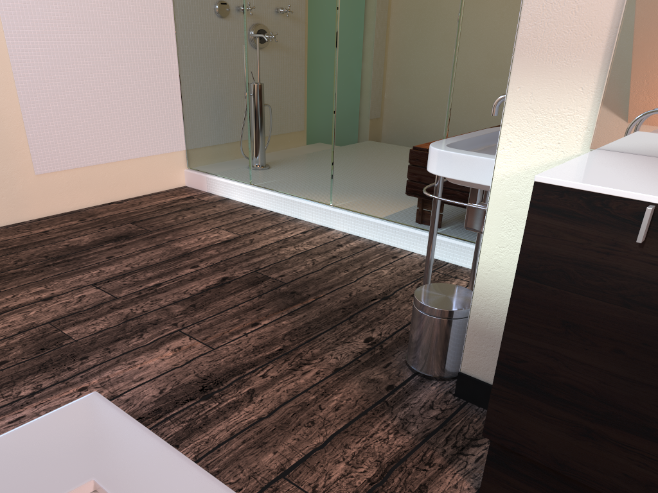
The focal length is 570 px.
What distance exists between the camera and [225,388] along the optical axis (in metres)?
1.88

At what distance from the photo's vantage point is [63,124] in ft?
11.0

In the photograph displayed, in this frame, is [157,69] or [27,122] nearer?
[27,122]

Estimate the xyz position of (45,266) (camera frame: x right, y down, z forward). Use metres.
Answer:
(-1.37, -0.02, 2.75)

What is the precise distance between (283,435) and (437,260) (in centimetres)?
153

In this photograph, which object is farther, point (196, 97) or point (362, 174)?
point (196, 97)

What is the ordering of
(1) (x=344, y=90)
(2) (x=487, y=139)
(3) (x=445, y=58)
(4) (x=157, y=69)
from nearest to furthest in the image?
1. (2) (x=487, y=139)
2. (3) (x=445, y=58)
3. (1) (x=344, y=90)
4. (4) (x=157, y=69)

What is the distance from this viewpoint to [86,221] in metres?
3.38

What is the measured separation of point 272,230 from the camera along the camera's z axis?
10.8 ft

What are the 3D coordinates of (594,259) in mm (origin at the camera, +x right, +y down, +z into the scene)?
(490, -19, 1051)

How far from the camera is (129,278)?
8.70 feet

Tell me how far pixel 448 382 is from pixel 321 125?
70.5 inches

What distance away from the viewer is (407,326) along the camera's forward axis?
229 centimetres

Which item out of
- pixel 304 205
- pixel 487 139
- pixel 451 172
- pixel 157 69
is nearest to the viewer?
pixel 451 172

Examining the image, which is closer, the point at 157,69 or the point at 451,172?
the point at 451,172

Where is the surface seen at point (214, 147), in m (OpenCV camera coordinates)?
(-0.78, -0.82, 3.86)

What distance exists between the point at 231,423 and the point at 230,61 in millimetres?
2518

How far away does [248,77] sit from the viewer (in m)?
3.45

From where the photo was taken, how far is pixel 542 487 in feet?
4.46

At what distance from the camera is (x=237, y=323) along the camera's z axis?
2281 mm

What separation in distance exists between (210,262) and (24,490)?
2.29 m

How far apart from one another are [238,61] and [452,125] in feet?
4.89

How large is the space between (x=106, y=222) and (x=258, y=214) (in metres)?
0.90
